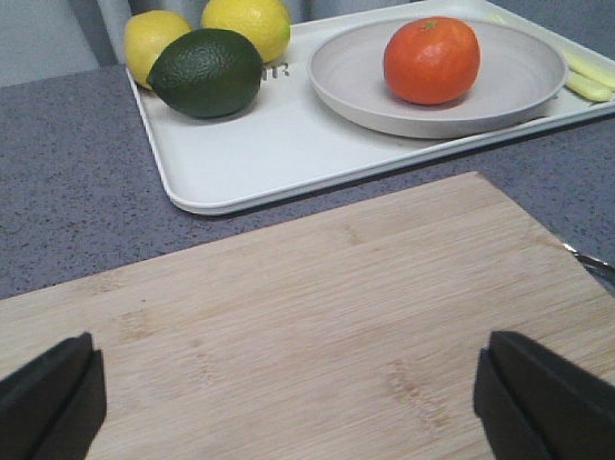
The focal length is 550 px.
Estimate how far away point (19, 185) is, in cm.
38.3
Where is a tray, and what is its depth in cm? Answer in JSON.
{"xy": [289, 147], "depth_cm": 39.9}
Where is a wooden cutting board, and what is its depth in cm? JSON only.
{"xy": [291, 360], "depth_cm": 24.1}
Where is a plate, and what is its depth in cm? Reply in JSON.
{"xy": [524, 71], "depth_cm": 45.9}
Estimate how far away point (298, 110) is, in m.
0.440
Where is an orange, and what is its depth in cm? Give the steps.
Pixel: (433, 55)
Edge pixels: (384, 60), (479, 60)
Span in pixels = 479 - 384 = 95 px
Real span ~ 6.8 cm
Depth = focal length * real span / span in pixels = 550 * 6.8 / 95 = 39.4 cm
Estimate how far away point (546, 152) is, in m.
0.385
